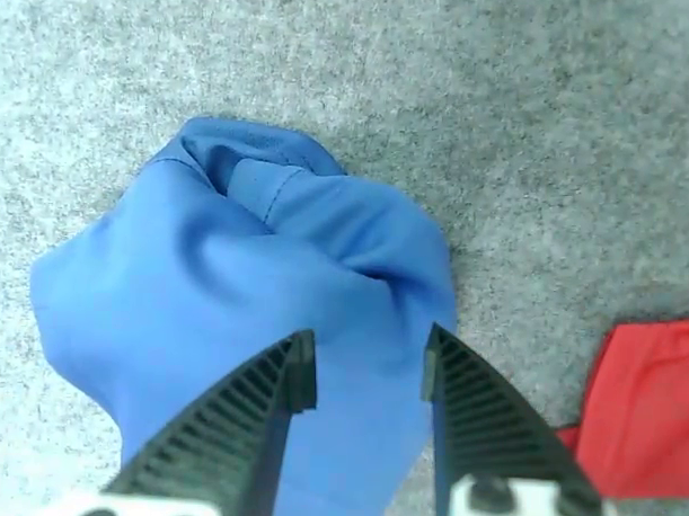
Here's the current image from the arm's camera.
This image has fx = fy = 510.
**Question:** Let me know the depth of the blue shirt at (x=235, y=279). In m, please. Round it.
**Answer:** Maybe 0.14 m.

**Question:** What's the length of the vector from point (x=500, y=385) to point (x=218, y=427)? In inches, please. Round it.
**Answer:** Around 2 in, point to point.

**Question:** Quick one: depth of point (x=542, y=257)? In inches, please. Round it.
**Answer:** About 8 in from the camera.

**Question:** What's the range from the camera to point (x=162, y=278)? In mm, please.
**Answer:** 140 mm from the camera.

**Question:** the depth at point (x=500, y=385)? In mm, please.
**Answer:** 102 mm or so.

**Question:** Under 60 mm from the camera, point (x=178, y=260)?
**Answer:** no

